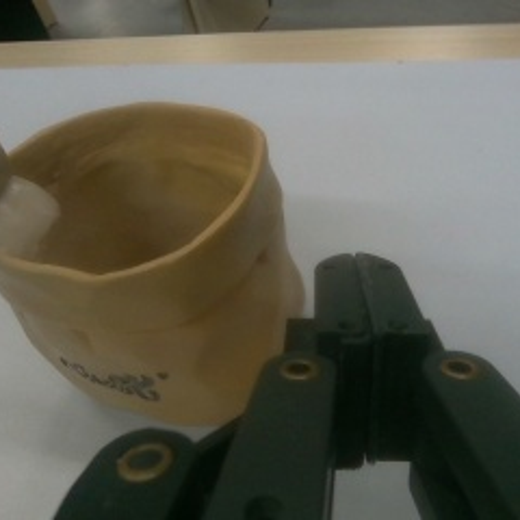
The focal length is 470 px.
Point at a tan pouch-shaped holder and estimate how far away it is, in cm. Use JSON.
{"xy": [154, 297], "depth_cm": 10.3}
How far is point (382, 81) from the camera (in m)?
0.284
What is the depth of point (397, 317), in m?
0.081
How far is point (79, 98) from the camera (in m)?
0.326
